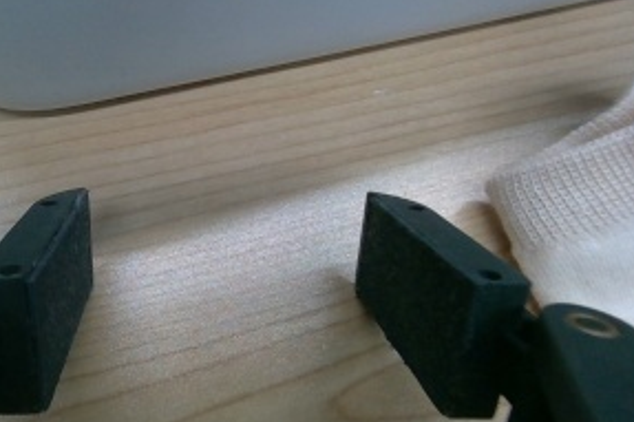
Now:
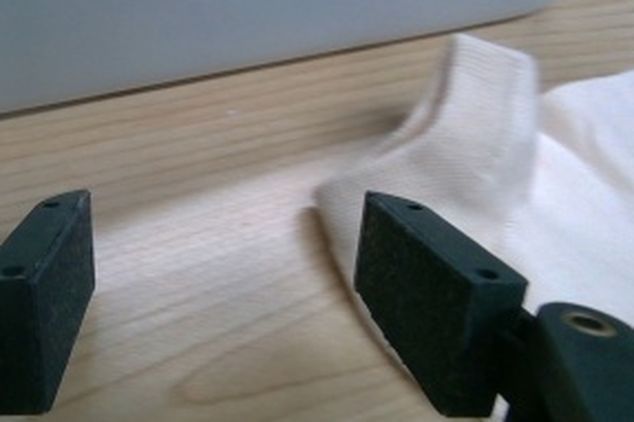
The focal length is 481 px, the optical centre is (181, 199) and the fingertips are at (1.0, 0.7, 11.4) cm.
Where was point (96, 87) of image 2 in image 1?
[223, 67]
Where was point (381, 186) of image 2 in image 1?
[587, 179]
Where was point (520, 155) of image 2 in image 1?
out of view
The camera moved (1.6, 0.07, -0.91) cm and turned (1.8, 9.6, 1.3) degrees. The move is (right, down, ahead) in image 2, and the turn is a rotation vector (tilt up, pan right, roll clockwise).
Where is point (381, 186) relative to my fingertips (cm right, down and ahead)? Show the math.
Match in image 1: (587, 179)
Lens distortion: small
Corrected for the turn = (587, 179) rotated by (-1.8, -9.6, -1.3) degrees = (464, 188)
Shift in x = 464 - 381 = 83 px
Pixels from centre = 464 - 181 = 283 px
Depth = (focal length * move right - pixels from centre * move ahead) / shift = (481 * 1.6 - 283 * (-0.91)) / 83 = (769.6 - (-257.53)) / 83 = 1027.13 / 83 = 12.4 cm
Right of the camera = (x - centre x) * depth / focal length = (381 - 181) * 12.4 / 481 = 5.2 cm
Down from the camera = (y - centre y) * depth / focal length = (186 - 199) * 12.4 / 481 = -0.3 cm
From the fingertips = (right, down, depth) - fingertips = (5.2, -0.3, 12.4) - (1.0, 0.7, 11.4) = (4.2, -1.0, 1.0) cm
Between the fingers? maybe
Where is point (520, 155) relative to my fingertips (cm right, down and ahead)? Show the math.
Match in image 1: out of view, so can't triangulate
Depth by eye ~ 12.6 cm
Right of the camera = (x - centre x) * depth / focal length = (520 - 181) * 12.6 / 481 = 8.9 cm
Down from the camera = (y - centre y) * depth / focal length = (155 - 199) * 12.6 / 481 = -1.2 cm
From the fingertips = (right, down, depth) - fingertips = (8.9, -1.2, 12.6) - (1.0, 0.7, 11.4) = (7.9, -1.9, 1.2) cm
Between the fingers? no
